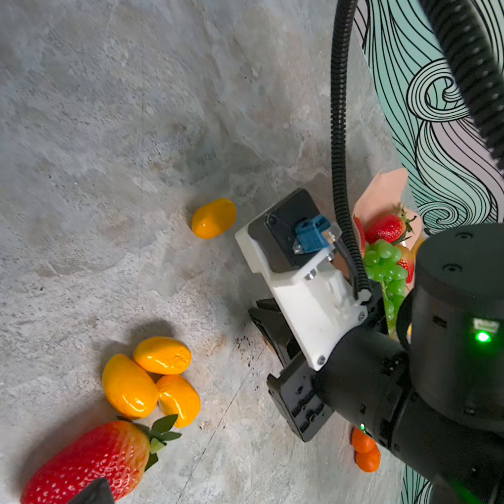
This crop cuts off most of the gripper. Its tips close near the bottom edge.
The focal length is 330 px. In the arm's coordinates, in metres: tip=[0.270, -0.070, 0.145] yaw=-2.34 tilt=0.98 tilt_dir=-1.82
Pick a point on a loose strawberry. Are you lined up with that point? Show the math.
Loose strawberry: at (85, 467)
Where the gripper would land if lowered vertically: (63, 397)
Offset right in the picture ~ 0.000 m
Offset up in the picture ~ -0.028 m
Picture right, in the arm's axes = (cos(yaw), sin(yaw)) = (cos(-2.34), sin(-2.34)) = (-0.696, -0.718)
Picture up, in the arm's axes = (-sin(yaw), cos(yaw)) = (0.718, -0.696)
Move = offset right * picture right + offset up * picture up = 0.000 * (-0.696, -0.718) + (-0.028) * (0.718, -0.696) = (-0.020, 0.019) m
Goal = tip + move = (0.270, -0.070) + (-0.020, 0.019) = (0.250, -0.051) m
Distance to move = sqrt((-0.020)**2 + 0.019**2) = 0.028 m
Lined up (within 0.02 m)? 0.028 >= 0.02, so no
